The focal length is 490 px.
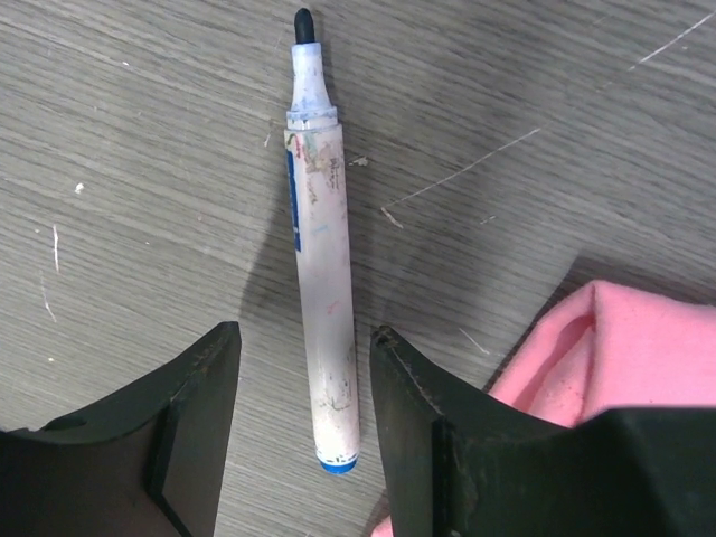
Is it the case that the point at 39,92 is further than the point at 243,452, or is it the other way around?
the point at 243,452

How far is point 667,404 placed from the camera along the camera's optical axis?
136mm

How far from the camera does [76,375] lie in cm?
17.3

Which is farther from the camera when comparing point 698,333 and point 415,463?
point 698,333

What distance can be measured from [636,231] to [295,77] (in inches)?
3.81

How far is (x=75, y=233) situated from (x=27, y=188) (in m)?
0.020

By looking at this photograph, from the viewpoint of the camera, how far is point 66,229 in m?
0.148

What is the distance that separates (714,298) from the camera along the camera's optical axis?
0.141m

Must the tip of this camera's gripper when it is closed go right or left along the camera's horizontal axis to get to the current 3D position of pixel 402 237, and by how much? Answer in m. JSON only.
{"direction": "right", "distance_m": 0.030}

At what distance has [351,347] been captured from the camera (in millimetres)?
145

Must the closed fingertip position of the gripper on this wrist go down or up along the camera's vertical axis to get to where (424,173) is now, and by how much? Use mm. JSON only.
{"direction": "up", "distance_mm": 45}

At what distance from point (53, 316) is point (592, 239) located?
0.577 ft

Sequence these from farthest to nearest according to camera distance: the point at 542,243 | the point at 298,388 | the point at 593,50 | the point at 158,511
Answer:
1. the point at 298,388
2. the point at 542,243
3. the point at 593,50
4. the point at 158,511

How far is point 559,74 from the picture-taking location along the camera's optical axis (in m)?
0.120

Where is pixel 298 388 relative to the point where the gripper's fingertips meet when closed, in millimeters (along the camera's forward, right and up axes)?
(18, -3, -22)

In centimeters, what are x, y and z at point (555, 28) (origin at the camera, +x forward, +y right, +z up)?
(11.6, 4.5, 5.5)

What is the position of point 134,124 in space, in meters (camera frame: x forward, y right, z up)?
(0.132, -0.064, 0.041)

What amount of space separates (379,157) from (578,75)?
5.0cm

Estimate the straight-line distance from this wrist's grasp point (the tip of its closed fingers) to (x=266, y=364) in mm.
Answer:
24

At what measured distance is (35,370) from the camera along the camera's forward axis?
0.573ft

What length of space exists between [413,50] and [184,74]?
2.36 inches

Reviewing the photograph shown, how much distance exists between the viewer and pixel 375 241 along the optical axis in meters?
0.141

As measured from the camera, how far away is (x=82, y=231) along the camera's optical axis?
0.147 m

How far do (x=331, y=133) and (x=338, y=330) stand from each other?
0.180 feet

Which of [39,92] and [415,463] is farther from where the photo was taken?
[39,92]

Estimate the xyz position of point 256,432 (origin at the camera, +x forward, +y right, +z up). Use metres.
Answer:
(0.177, -0.038, -0.061)

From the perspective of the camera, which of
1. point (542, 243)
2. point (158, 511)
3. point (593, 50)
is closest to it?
point (158, 511)
